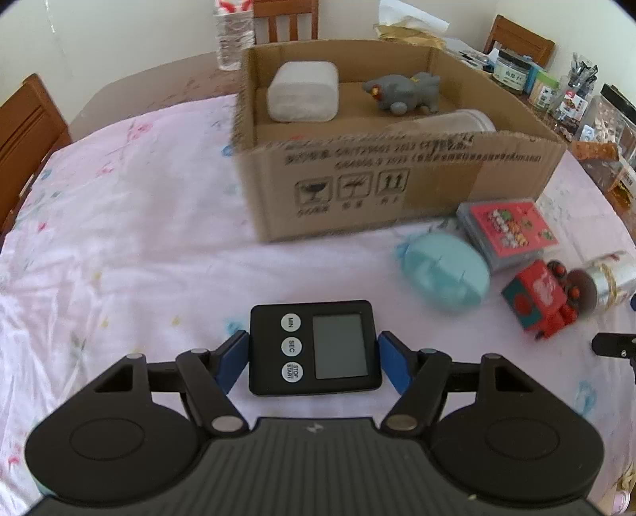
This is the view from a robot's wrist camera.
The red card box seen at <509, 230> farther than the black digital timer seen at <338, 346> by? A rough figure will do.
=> 4 cm
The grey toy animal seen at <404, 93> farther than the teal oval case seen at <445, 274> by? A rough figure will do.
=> 8 cm
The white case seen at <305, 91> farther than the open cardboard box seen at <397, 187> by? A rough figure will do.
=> 5 cm
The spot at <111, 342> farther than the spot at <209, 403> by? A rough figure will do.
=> 9 cm
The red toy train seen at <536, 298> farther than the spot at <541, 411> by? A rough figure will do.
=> 9 cm
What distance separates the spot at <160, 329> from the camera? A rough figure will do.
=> 16 cm
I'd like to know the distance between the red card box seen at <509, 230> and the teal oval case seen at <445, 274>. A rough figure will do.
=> 7 cm
